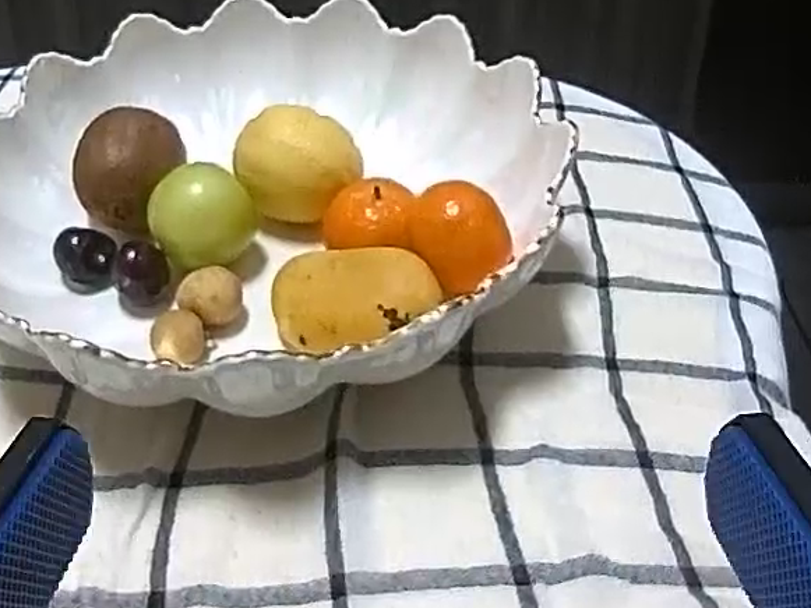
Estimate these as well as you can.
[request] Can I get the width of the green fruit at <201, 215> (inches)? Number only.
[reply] 1.7
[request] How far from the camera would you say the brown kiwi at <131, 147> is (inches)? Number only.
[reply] 15.1
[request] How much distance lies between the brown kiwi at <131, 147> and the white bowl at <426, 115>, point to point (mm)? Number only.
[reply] 155
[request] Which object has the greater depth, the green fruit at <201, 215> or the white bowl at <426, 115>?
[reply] white bowl
